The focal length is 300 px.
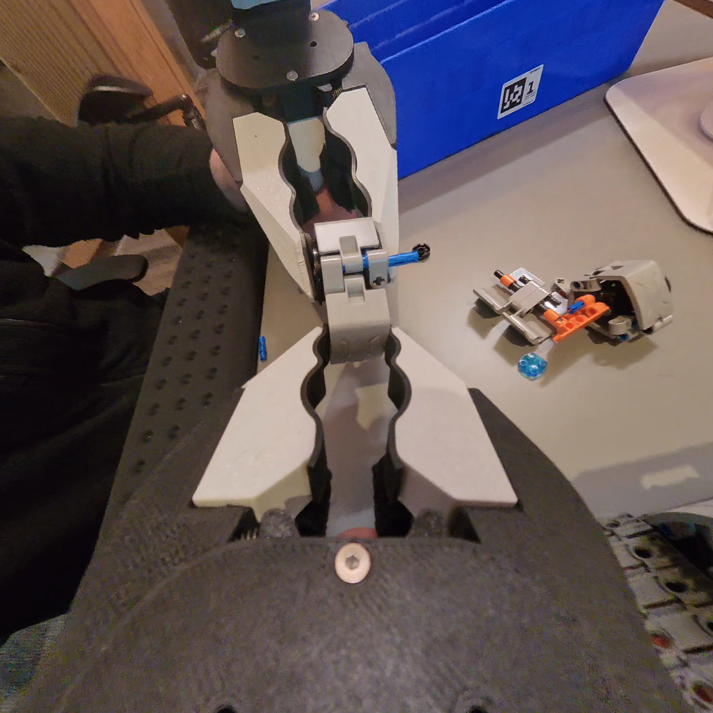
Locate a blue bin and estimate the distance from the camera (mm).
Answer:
(501, 77), 270 mm

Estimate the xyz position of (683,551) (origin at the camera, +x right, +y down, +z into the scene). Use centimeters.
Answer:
(12.1, 7.2, 11.1)

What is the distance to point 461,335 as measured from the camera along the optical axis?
0.221m

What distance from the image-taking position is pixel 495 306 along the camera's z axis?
204 mm

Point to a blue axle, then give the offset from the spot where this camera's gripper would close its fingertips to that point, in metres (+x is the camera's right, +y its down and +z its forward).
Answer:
(403, 257), offset (0.019, -0.026, -0.029)

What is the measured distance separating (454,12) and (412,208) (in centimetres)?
29.3

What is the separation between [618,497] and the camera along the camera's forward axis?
0.155 m

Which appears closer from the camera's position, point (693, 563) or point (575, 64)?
point (693, 563)

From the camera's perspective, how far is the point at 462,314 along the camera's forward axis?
229 mm

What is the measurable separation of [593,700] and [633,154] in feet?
1.232

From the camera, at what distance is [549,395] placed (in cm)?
18.6

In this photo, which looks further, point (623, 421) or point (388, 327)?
point (623, 421)

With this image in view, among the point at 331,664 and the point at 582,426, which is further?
the point at 582,426

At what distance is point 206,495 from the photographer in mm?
63

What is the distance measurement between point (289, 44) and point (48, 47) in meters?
0.566

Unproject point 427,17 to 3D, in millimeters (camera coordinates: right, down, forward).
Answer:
(88, -417, 368)

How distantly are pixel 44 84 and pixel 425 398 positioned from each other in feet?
2.508

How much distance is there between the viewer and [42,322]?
9.52 inches

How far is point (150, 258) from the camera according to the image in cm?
180.8

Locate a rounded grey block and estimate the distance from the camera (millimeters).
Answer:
[357, 328], 120 millimeters
